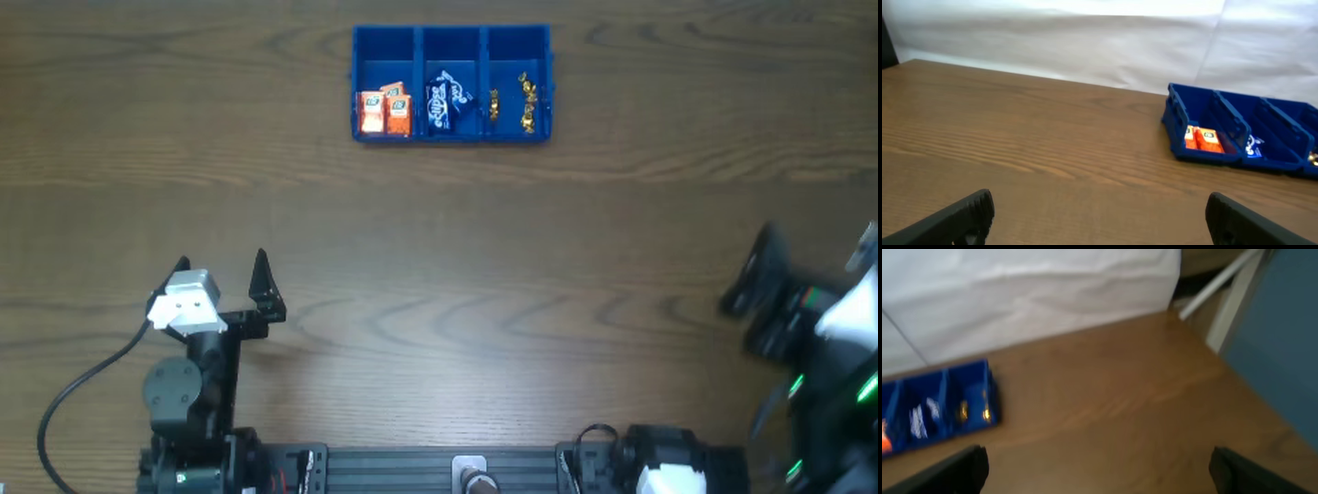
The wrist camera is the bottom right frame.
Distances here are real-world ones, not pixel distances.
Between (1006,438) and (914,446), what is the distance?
0.627 feet

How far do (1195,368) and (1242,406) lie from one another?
0.503 ft

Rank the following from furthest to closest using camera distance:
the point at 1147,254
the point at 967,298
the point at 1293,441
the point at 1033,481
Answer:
the point at 1147,254 → the point at 967,298 → the point at 1293,441 → the point at 1033,481

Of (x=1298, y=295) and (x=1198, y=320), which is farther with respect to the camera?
(x=1198, y=320)

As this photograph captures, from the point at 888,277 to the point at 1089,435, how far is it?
53.1 cm

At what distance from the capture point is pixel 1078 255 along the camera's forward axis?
0.609 m

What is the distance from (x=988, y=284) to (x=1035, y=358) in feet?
0.753

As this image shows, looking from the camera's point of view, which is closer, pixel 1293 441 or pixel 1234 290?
pixel 1293 441

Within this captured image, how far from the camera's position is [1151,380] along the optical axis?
642 millimetres

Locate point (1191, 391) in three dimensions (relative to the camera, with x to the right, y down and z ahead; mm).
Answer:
(234, 52, 611)

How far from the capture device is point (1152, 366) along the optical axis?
0.675 metres

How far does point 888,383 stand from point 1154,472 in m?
0.619

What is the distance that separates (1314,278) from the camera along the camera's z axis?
2.453ft

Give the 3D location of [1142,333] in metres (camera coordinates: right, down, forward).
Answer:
(0.137, -0.124, 0.778)

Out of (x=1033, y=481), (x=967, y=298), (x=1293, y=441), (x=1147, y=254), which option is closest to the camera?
(x=1033, y=481)

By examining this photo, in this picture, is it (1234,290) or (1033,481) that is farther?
(1234,290)

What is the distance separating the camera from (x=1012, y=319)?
2.199 feet

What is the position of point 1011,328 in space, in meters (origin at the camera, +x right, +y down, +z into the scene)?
(-0.254, -0.125, 0.689)

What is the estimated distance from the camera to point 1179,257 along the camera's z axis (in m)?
0.713

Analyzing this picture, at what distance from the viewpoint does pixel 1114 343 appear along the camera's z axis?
74.7cm

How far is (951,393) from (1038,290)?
33.1 cm

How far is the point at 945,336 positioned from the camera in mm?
625

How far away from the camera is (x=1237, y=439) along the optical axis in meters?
0.519
